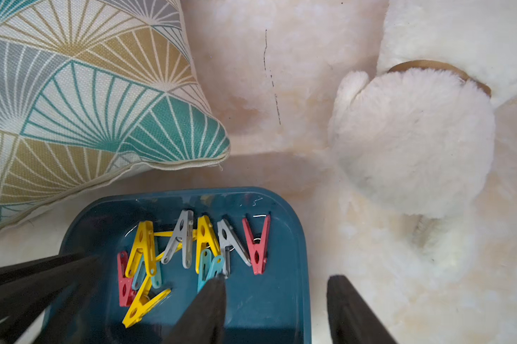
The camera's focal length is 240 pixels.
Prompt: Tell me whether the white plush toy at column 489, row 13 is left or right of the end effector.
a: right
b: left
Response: a

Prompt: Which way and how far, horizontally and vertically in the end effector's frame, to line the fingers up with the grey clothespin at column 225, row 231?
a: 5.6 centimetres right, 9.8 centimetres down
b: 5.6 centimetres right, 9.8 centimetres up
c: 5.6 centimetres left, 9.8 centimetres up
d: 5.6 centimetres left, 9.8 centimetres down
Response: d

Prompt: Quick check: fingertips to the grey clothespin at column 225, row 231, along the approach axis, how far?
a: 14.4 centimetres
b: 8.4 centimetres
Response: a

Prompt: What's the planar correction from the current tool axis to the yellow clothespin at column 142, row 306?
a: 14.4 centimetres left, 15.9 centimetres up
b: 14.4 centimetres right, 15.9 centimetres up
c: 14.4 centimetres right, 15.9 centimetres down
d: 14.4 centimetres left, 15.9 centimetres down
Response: d

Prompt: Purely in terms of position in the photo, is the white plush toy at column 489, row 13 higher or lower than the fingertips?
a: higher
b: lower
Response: a

